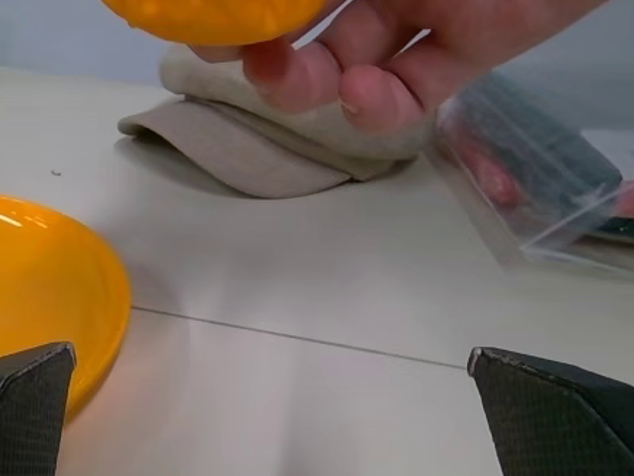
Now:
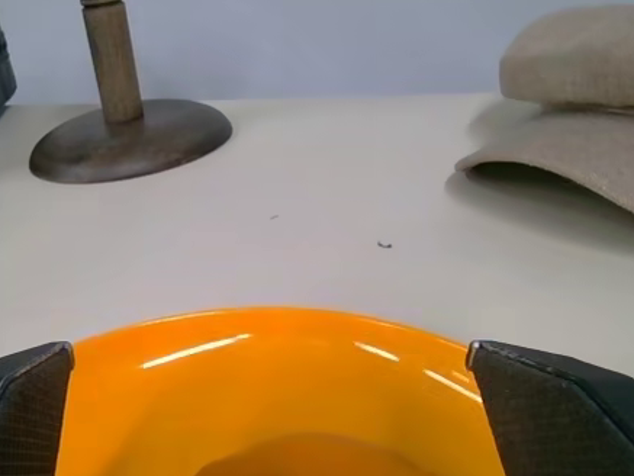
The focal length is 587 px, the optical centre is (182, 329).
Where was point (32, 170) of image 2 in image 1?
out of view
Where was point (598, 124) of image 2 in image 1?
[198, 111]
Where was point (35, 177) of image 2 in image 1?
out of view
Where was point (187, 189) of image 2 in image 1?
out of view
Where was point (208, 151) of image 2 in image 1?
out of view
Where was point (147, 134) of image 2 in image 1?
out of view
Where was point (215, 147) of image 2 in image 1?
out of view
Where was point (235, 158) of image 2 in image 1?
out of view
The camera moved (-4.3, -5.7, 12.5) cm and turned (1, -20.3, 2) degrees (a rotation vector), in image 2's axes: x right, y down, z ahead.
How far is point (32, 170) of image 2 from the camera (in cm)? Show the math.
Match in image 1: out of view, so can't triangulate
Estimated depth ~ 45.9 cm
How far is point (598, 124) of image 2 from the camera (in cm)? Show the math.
Match in image 1: (198, 111)
Lens distortion: too large to triangulate
Estimated depth ~ 27.6 cm
